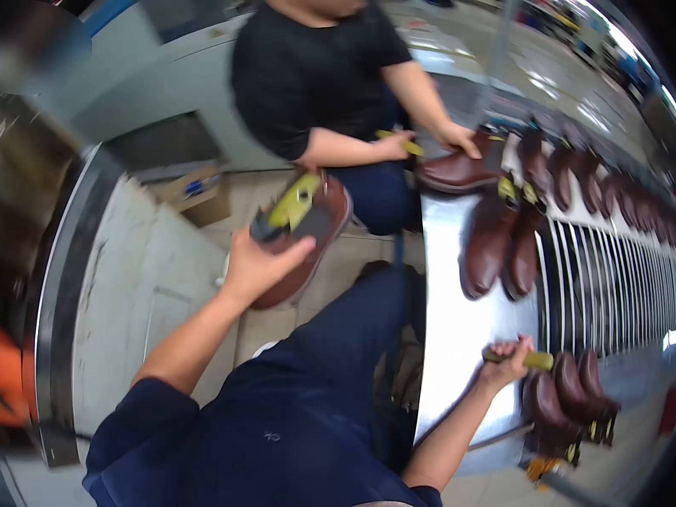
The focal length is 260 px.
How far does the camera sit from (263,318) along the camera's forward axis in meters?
1.217

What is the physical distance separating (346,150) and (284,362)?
1.595ft

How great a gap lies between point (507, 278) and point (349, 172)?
473mm

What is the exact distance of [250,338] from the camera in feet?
3.922

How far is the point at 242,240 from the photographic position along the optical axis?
302 mm

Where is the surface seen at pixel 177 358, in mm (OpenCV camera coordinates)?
(-216, 143, 282)

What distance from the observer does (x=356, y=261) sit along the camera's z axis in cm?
134.6

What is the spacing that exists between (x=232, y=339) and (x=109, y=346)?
0.668m

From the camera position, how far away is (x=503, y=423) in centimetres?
39.6

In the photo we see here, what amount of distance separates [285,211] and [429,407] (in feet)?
1.533

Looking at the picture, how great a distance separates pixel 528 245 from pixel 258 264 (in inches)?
22.18

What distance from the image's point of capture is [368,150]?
0.601m

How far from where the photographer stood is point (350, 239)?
1.299 meters

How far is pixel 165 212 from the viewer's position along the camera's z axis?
2.167 ft

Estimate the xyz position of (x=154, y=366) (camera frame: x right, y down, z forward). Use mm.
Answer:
(-255, 159, 270)

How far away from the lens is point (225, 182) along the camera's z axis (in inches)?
58.72

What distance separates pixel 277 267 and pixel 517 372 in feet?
1.529

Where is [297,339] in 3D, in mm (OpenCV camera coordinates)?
(-86, 187, 539)
